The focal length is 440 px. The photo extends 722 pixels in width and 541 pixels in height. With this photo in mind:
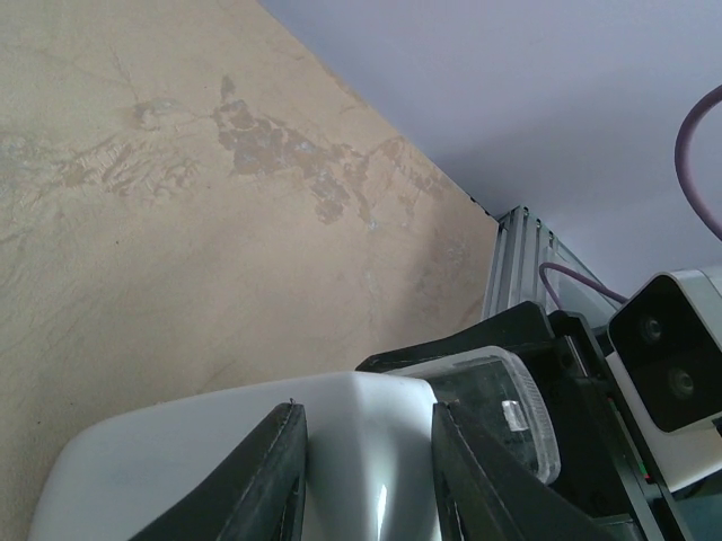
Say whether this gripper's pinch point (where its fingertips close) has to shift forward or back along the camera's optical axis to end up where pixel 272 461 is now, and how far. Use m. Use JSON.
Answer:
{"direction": "back", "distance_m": 0.026}

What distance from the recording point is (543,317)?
0.585 feet

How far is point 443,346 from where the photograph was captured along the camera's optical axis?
16.6 cm

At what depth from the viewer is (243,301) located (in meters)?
0.316

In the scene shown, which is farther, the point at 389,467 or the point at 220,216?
the point at 220,216

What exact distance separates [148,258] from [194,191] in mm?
72

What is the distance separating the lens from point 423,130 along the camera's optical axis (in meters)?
0.625

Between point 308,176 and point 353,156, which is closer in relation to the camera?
point 308,176

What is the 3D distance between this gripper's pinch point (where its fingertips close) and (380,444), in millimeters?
6

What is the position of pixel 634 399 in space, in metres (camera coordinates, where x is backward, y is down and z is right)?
(-0.160, 0.047, 0.100)

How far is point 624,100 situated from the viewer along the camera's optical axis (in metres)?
0.534

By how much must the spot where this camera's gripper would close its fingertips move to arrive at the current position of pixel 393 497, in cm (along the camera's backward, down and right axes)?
(0.9, 1.1, 0.5)

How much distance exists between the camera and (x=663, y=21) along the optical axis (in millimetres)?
470

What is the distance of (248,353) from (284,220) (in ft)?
0.415

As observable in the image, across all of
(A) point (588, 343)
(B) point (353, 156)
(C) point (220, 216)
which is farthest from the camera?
(B) point (353, 156)

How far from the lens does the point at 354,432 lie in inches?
3.57

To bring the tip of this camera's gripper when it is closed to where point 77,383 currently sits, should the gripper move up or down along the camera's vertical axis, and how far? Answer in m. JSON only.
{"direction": "down", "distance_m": 0.026}

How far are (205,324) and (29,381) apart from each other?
0.098m

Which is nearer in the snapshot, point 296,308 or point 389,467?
point 389,467

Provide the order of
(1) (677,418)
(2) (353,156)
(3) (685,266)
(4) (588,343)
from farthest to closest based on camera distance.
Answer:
(3) (685,266)
(2) (353,156)
(4) (588,343)
(1) (677,418)

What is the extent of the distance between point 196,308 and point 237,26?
0.336 m

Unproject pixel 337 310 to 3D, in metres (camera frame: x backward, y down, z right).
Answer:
(-0.365, 0.032, -0.020)

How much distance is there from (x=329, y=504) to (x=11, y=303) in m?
0.233

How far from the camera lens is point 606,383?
0.169 m

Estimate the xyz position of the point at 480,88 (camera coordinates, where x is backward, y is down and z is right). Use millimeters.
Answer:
(-566, -237, 152)

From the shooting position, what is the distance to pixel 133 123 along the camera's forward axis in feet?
1.087

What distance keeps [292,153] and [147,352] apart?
237 millimetres
